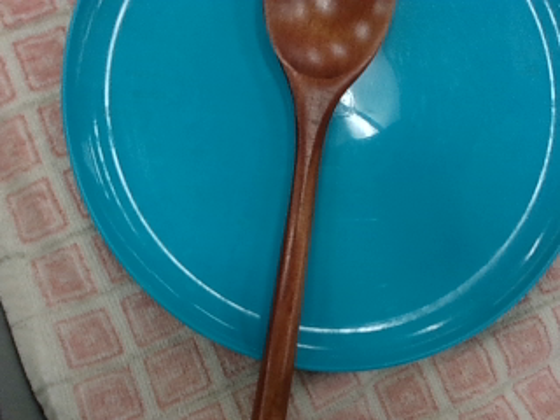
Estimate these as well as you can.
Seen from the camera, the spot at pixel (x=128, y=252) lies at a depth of 17 cm.
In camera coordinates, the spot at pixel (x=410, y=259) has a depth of 18 cm.
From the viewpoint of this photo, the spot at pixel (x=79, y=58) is 17 cm away.
